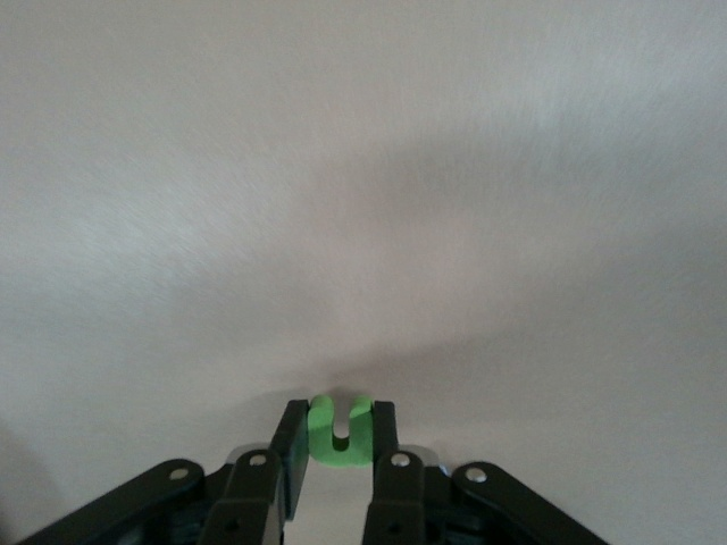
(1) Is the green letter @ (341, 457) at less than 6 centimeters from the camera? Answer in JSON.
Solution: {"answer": false}
